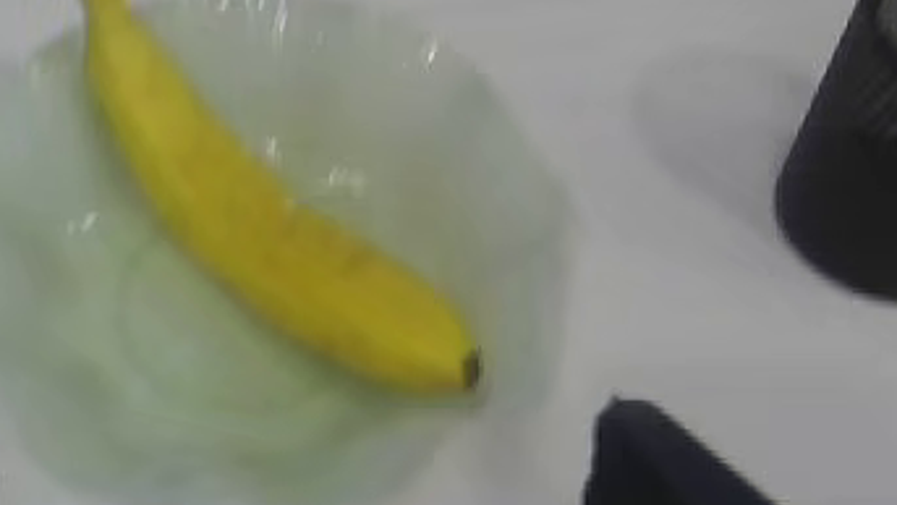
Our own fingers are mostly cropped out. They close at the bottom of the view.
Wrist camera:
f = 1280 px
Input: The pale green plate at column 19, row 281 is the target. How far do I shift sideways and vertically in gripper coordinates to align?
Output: 9.2 cm to the left and 13.2 cm down.
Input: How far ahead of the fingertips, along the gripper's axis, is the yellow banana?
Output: 32.1 cm.
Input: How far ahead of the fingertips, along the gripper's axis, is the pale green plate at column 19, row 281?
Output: 30.6 cm.
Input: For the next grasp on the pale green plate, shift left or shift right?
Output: Left.
